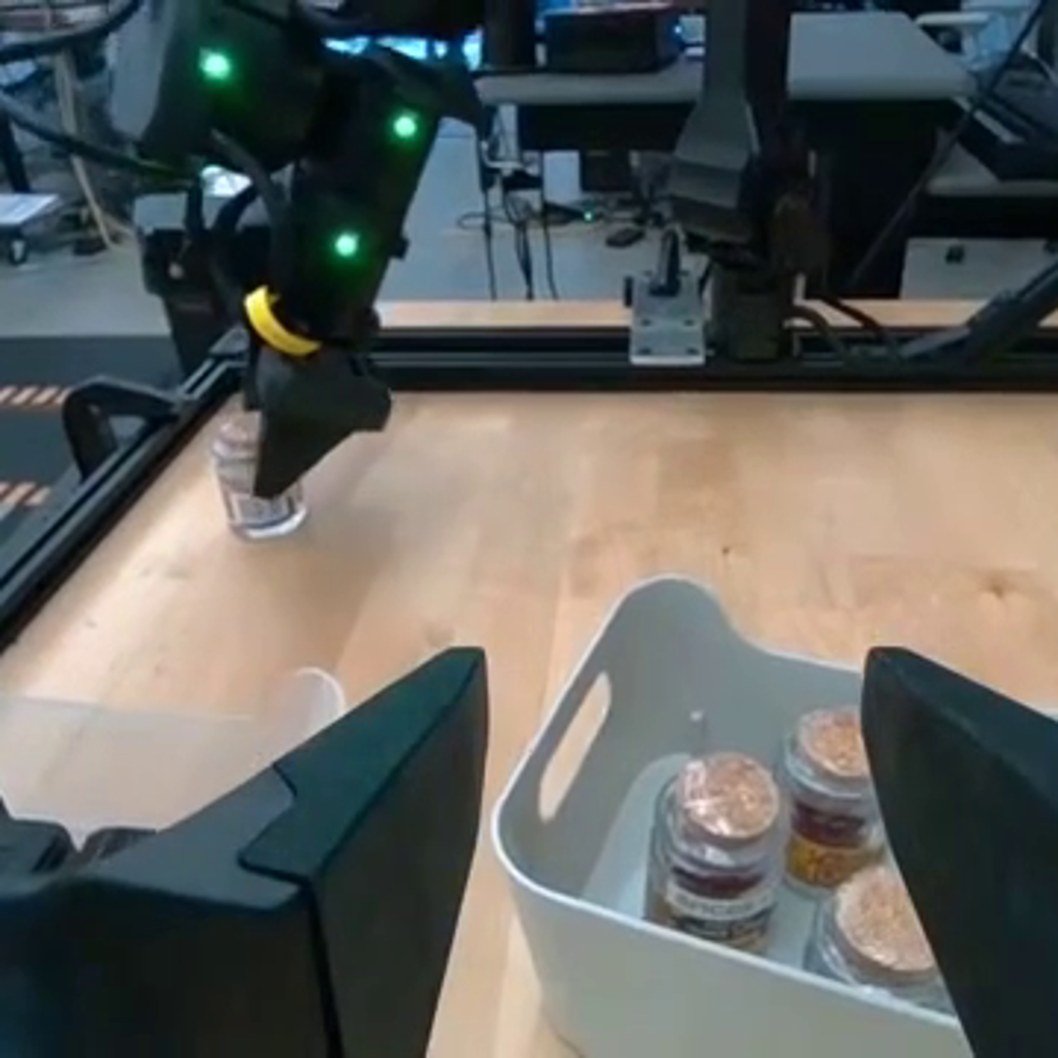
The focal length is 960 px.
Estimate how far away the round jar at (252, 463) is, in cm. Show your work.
Physical size ≈ 6.8 cm
Edges: (238, 411), (273, 535)
Size in pixels = sqrt((273 - 238)^2 + (535 - 411)^2) = 129 px
Depth = focal length * physical size / size in pixels = 960 * 6.8 / 129 = 50.6 cm
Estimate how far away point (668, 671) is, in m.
0.335
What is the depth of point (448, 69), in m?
0.423
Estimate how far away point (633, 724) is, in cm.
33.5
